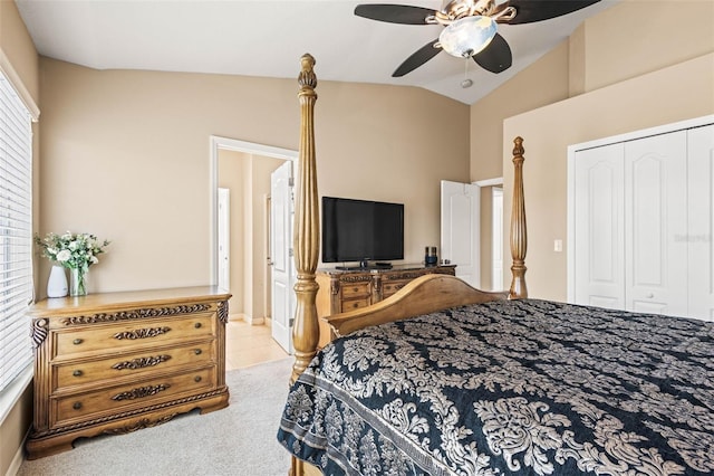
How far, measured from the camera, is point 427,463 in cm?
92

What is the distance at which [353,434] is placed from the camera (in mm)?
1179

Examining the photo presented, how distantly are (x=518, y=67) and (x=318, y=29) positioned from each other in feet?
10.1

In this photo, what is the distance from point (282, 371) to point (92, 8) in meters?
3.12

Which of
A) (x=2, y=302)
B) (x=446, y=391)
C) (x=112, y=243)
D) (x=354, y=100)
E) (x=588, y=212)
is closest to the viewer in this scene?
(x=446, y=391)

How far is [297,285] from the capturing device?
1549mm

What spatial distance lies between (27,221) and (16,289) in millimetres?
460

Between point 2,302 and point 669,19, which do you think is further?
point 669,19

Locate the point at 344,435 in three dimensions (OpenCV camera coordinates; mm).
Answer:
(-45, 691, 1220)

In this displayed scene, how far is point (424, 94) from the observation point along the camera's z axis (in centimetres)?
496

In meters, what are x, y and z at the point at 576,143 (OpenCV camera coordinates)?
(2.25, -0.97, 3.58)

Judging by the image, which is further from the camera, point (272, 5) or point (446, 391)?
point (272, 5)

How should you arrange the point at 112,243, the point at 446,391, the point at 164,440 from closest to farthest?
1. the point at 446,391
2. the point at 164,440
3. the point at 112,243

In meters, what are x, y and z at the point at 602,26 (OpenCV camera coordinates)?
(2.57, -2.21, 3.63)

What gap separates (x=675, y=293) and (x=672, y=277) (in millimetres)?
130

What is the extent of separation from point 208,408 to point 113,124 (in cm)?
233

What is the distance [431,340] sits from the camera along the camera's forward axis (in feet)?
4.47

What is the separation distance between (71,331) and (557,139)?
4534mm

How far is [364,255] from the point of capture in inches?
165

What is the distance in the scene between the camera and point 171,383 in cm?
245

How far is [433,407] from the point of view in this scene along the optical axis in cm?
96

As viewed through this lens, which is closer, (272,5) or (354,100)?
(272,5)

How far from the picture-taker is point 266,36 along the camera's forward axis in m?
2.83
